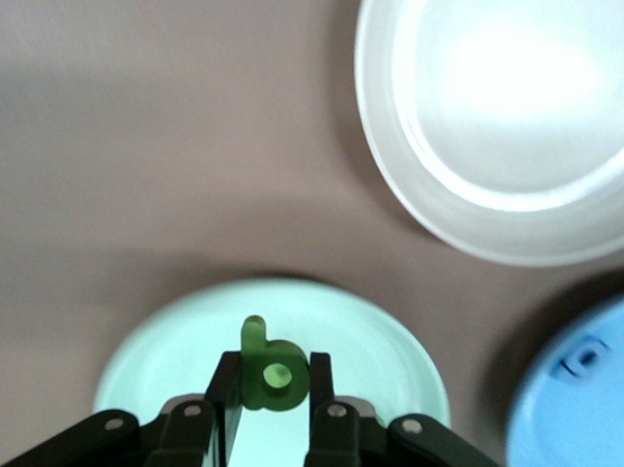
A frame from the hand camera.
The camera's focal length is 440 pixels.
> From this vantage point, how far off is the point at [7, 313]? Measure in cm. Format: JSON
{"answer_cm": 23.4}
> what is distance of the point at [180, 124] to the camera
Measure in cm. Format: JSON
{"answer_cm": 21.2}
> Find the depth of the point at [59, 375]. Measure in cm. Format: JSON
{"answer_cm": 24.8}
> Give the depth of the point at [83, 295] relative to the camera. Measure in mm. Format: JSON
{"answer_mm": 235}
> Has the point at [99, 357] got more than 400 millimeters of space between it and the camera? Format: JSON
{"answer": false}
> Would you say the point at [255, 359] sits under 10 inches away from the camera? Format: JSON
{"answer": true}
